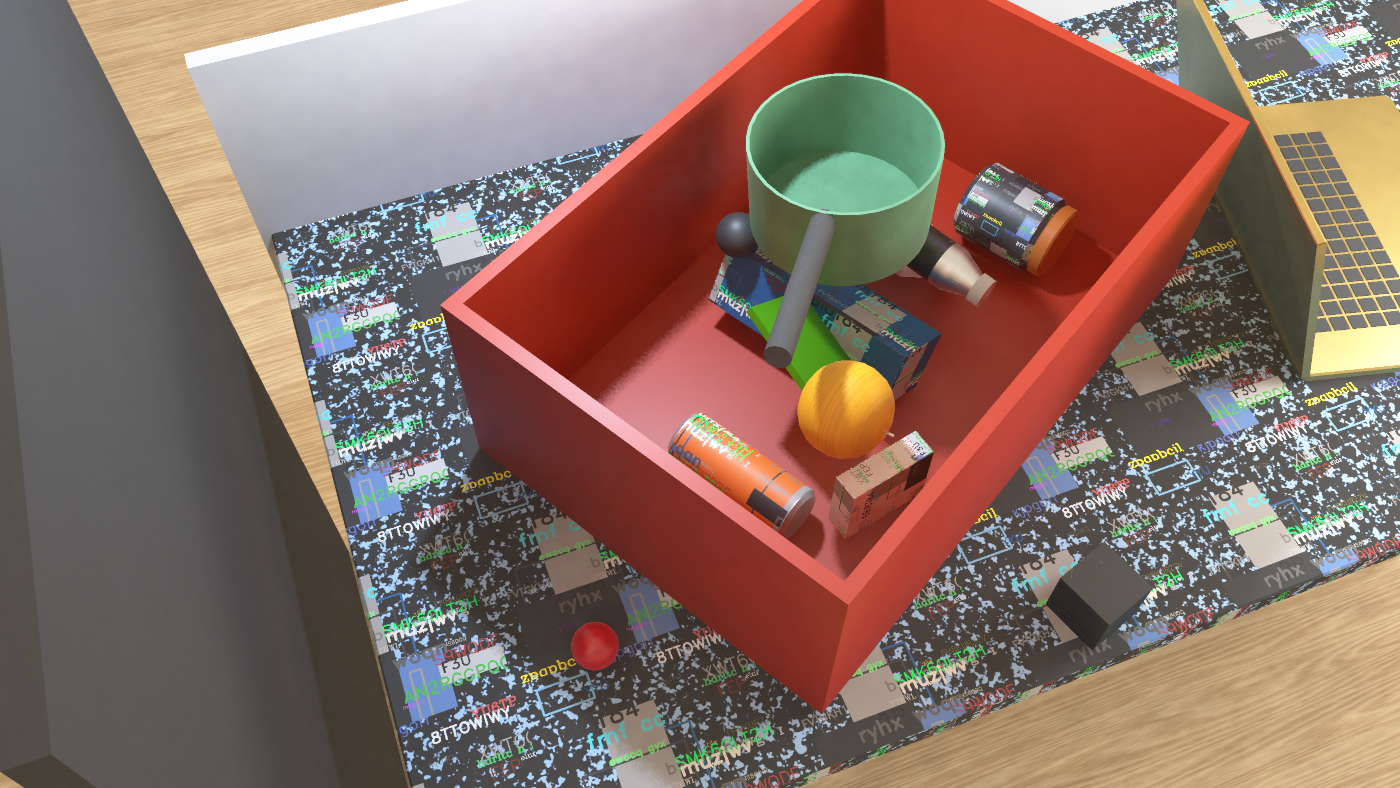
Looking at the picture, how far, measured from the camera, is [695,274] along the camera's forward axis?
130.1 centimetres

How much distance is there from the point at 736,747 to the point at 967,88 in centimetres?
70.1

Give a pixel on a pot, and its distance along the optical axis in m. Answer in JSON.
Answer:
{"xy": [839, 169], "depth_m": 1.195}

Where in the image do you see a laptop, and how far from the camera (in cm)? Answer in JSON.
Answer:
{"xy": [1280, 225], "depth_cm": 114.0}

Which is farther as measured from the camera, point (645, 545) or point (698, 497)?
point (645, 545)

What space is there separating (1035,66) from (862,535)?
1.588ft

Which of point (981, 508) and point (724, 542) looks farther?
point (981, 508)

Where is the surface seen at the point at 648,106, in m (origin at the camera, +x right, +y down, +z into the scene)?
(-0.056, -0.313, 1.383)

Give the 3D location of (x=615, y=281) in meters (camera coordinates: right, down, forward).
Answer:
(-0.079, -0.106, 1.194)

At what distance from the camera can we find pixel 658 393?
4.005ft

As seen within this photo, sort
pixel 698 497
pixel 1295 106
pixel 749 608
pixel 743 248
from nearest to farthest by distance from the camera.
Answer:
1. pixel 698 497
2. pixel 749 608
3. pixel 743 248
4. pixel 1295 106

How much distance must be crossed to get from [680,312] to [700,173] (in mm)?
145

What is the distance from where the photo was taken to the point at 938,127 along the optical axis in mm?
1093

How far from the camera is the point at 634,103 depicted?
137.2 cm

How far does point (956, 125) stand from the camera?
1.346m

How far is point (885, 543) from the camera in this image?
892 mm

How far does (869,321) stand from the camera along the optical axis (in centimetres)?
116.6

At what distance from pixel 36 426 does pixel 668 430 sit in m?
0.642

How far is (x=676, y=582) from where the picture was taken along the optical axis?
3.517ft
